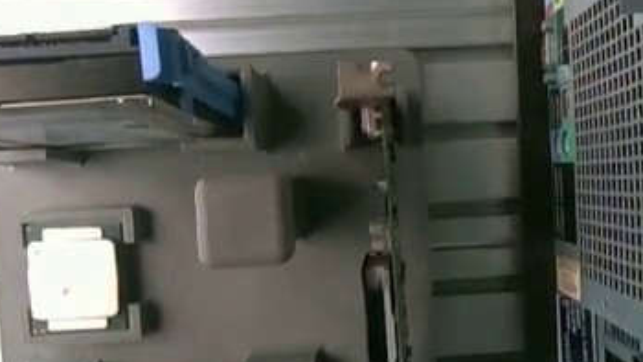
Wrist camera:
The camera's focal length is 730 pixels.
What does the grey block near (245, 210) measure across? Around 0.030 metres across.
From the camera, how far is the grey block near (245, 210)? Roughly 0.225 metres.
